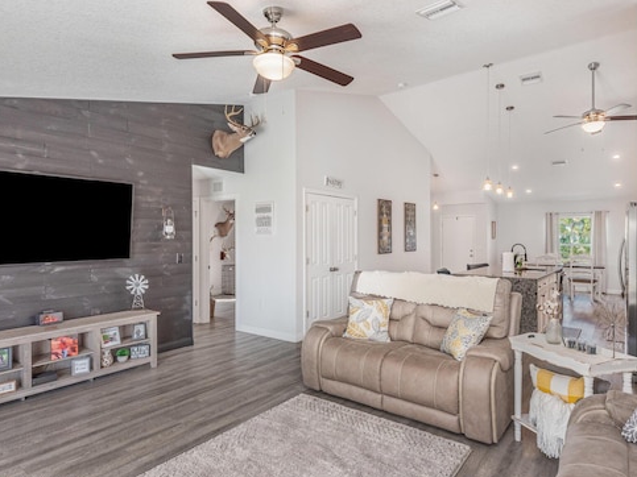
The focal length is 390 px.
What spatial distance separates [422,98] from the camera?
6634 mm

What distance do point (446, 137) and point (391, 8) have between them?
16.4 feet

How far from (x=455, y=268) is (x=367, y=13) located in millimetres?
9558

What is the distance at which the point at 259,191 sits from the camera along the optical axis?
570cm

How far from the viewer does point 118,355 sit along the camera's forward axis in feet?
14.0

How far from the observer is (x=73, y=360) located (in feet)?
12.8

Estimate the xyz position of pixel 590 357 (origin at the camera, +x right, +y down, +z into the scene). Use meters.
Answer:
(1.63, 0.71, 2.32)

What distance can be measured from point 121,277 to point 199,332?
1.71 metres

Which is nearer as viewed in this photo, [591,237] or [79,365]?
[79,365]

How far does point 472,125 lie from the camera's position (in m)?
7.06

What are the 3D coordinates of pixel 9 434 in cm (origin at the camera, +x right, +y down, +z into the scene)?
(-226, 144, 300)

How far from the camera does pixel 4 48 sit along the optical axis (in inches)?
110

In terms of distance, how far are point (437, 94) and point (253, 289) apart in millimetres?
4331

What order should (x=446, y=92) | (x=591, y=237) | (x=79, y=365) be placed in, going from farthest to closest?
(x=591, y=237)
(x=446, y=92)
(x=79, y=365)

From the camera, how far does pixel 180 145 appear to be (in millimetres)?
5116

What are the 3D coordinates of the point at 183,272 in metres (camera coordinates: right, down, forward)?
(-1.75, 0.43, 5.21)

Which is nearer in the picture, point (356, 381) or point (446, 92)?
point (356, 381)

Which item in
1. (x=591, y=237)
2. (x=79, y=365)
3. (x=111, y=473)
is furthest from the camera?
(x=591, y=237)

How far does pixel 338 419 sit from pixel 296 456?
556mm

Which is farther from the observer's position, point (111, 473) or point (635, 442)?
point (111, 473)

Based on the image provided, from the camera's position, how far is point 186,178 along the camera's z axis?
17.1ft

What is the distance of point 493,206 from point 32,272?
36.2 ft

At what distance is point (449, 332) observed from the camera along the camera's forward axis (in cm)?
314
